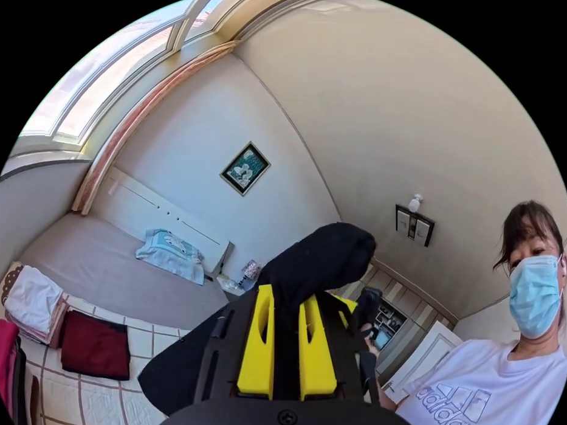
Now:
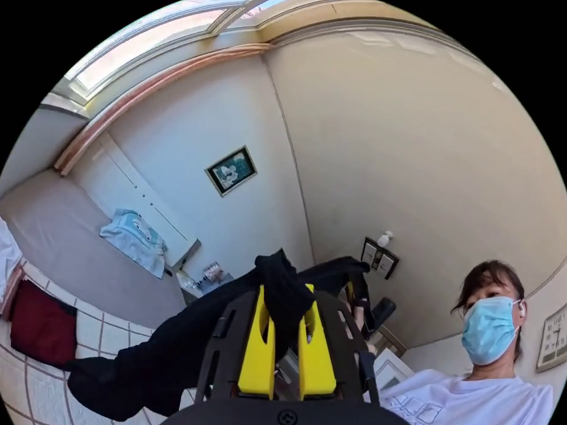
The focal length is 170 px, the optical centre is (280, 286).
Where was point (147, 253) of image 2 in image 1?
[185, 264]
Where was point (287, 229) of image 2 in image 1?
[316, 213]
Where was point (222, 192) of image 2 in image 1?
[241, 192]
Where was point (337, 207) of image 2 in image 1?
[360, 180]
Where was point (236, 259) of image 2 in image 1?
[271, 253]
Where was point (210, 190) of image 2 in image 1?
[230, 192]
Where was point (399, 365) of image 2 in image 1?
[452, 339]
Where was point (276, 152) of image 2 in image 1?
[284, 140]
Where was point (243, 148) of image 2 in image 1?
[250, 144]
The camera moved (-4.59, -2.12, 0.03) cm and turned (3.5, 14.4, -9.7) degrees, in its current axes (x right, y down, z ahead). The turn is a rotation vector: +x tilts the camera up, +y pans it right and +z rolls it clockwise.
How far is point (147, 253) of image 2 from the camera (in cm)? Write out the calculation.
Match in image 1: (185, 264)
Lens distortion: too large to triangulate
Estimated depth ≈ 154.0 cm
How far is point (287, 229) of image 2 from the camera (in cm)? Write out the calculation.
Match in image 1: (316, 213)
Lens distortion: small
Without the rotation = (316, 213) rotated by (-3.5, -14.4, 9.7) degrees = (283, 230)
Shift in x = 283 − 287 = -4 px, too small to triangulate
Estimated depth ≈ 366.5 cm
